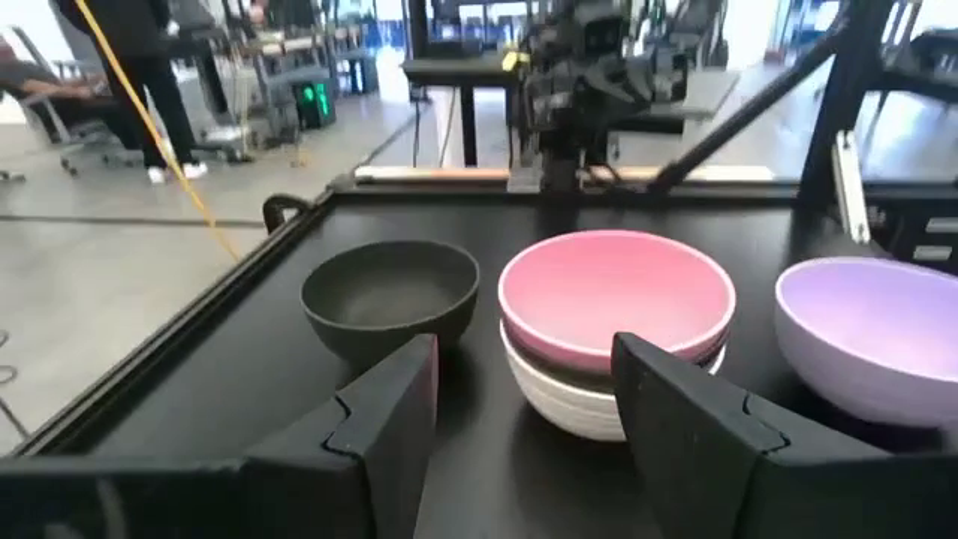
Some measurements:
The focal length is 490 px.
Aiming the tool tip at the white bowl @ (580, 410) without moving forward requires five centimetres to the right and twelve centimetres down.
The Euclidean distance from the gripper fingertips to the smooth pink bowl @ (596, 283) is twenty-nine centimetres.
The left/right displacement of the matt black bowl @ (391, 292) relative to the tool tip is ten centimetres to the left.
